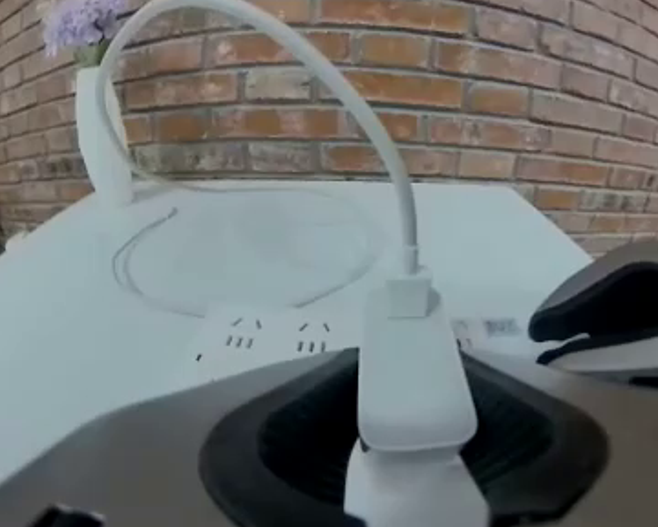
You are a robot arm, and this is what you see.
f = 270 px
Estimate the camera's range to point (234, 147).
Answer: Around 18.2 inches.
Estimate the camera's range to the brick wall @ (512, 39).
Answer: Around 11.1 inches.
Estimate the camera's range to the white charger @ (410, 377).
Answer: Around 3.5 inches.
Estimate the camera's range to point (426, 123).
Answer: Around 15.4 inches.
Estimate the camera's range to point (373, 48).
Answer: Around 13.3 inches.
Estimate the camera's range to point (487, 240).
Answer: Around 11.4 inches.
